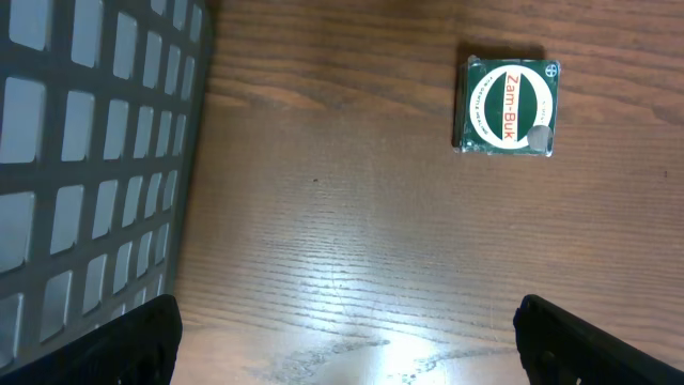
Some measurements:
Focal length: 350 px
Prompt: Compared to 2.6cm, is the green Zam-Buk tin at pixel (507, 94) wider?
A. No
B. Yes
Response: B. Yes

